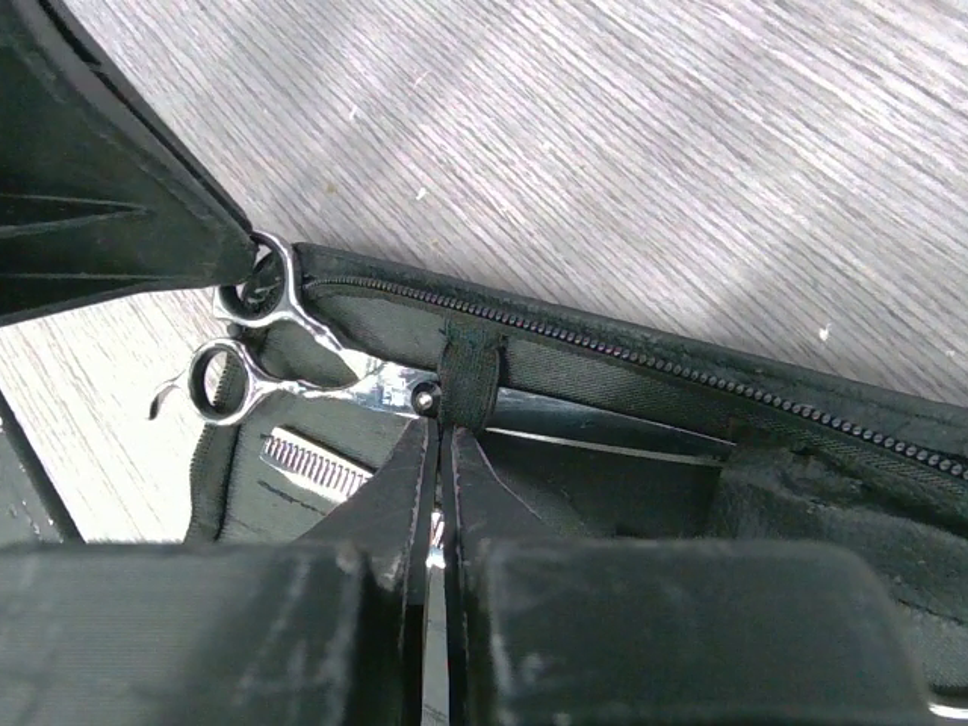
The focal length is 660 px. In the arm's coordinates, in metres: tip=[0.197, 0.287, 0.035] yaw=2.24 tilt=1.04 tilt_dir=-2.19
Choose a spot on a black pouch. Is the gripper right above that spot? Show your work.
Black pouch: pixel (933, 484)
Where the gripper would land: (477, 437)
Gap right in the image: about 0.097 m
Gap up in the image: about -0.008 m
Image right, in the arm's axes = (cos(yaw), sin(yaw)) = (cos(2.24), sin(2.24)) = (-0.620, 0.784)
Image up, in the arm's axes = (-sin(yaw), cos(yaw)) = (-0.784, -0.620)
Move = gap right * image right + gap up * image up = 0.097 * (-0.620, 0.784) + (-0.008) * (-0.784, -0.620) = (-0.054, 0.081) m
New position = tip + move = (0.197, 0.287) + (-0.054, 0.081) = (0.143, 0.368) m
Length of the move = sqrt((-0.054)^2 + 0.081^2) = 0.097 m
Lined up (within 0.02 m)? 0.097 >= 0.02, so no
